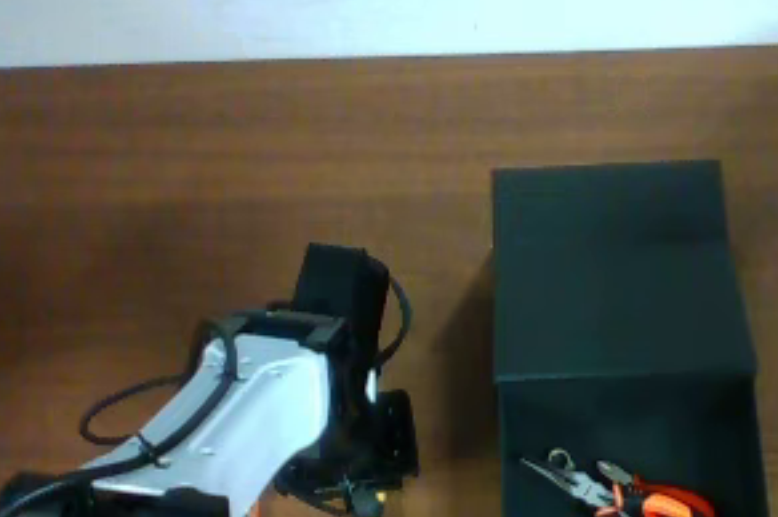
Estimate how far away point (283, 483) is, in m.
0.851
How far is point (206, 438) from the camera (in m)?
0.558
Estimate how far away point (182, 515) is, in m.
0.489
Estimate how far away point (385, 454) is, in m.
0.856
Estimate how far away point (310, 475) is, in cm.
85.2
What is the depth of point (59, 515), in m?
0.491
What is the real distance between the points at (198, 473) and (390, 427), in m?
0.340
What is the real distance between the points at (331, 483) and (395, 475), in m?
0.045
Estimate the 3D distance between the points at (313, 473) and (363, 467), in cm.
3.9
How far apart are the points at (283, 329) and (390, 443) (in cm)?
19.5
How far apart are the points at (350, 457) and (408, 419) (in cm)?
6.7
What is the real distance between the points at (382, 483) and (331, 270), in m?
0.175
